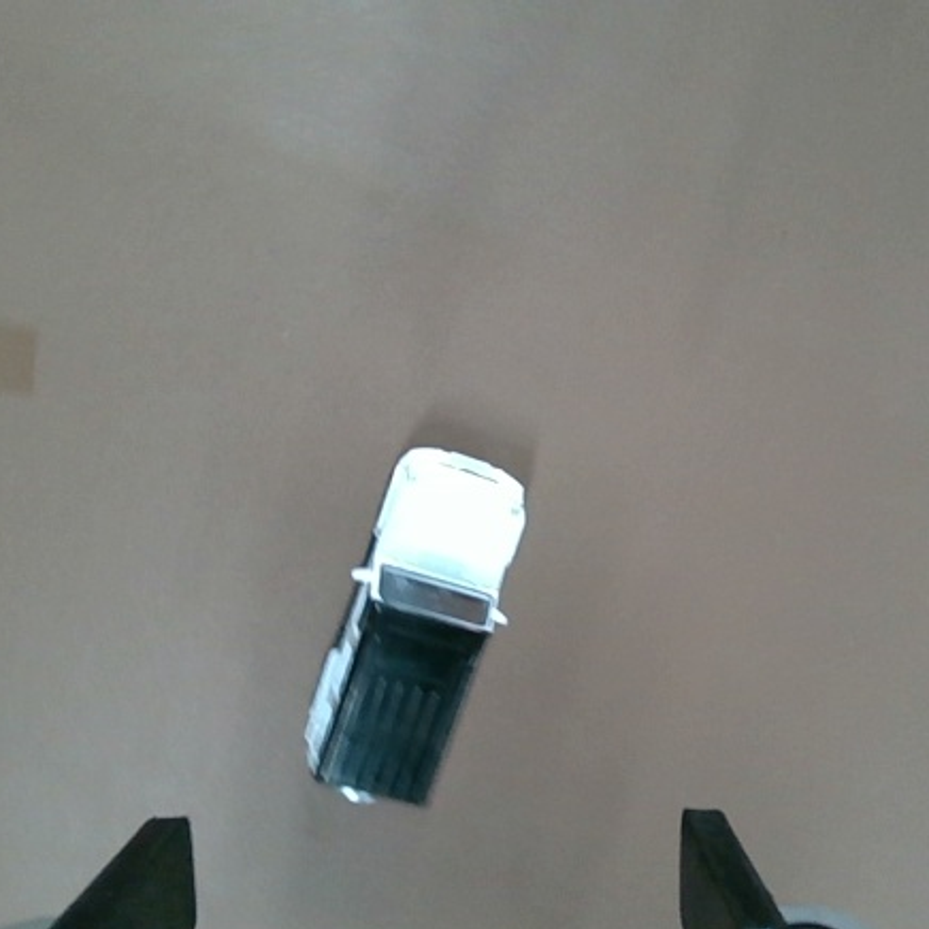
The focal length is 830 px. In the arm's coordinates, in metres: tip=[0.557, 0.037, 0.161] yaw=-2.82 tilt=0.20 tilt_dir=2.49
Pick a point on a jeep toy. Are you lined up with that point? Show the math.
Jeep toy: at (416, 623)
Spot straight below the gripper: (419, 609)
Offset right in the picture ≈ -0.002 m
Offset up in the picture ≈ -0.005 m
Picture right, in the arm's axes = (cos(yaw), sin(yaw)) = (cos(-2.82), sin(-2.82)) = (-0.949, -0.316)
Picture up, in the arm's axes = (-sin(yaw), cos(yaw)) = (0.316, -0.949)
Move = offset right × picture right + offset up × picture up = -0.002 × (-0.949, -0.316) + (-0.005) × (0.316, -0.949) = (0.000, 0.005) m
Target = tip + move = (0.557, 0.037) + (0.000, 0.005) = (0.557, 0.042) m
Distance to move = √(0.000² + 0.005²) = 0.005 m
Lined up (within 0.02 m)? 0.005 < 0.02, so yes
